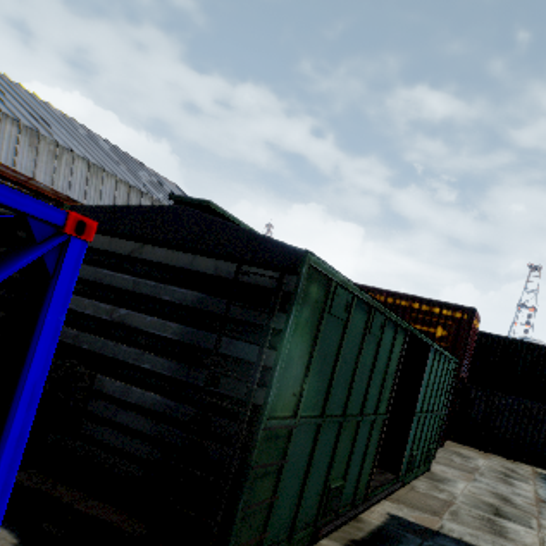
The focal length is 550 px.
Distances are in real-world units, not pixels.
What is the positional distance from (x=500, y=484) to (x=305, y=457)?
13.6 metres

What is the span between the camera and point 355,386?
764 cm

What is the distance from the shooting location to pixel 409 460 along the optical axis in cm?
1242

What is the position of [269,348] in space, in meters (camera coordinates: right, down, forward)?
(-0.01, 0.75, 5.31)

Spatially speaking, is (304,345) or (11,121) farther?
(11,121)

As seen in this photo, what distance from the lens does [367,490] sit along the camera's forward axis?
9362 millimetres

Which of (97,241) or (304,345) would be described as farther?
(97,241)

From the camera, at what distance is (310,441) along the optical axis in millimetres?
6454

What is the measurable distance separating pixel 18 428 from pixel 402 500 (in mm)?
10125

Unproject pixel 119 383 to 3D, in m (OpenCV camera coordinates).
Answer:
(-1.58, 1.19, 5.87)

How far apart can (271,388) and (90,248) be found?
2872 mm

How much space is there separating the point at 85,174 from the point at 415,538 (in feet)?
119

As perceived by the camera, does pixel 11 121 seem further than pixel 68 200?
Yes

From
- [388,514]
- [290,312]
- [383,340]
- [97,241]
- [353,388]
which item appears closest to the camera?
[290,312]

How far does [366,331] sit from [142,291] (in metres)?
3.09

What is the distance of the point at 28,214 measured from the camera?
123 inches

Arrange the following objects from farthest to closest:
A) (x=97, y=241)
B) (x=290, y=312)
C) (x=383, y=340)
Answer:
(x=383, y=340), (x=97, y=241), (x=290, y=312)

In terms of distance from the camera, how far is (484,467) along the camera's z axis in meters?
20.3

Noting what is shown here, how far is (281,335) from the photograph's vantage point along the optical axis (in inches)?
204

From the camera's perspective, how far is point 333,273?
585 centimetres

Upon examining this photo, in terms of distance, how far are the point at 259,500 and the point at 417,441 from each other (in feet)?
28.7

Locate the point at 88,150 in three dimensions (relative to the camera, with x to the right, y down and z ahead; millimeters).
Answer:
(-13806, -9127, 43777)

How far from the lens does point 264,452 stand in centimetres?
535
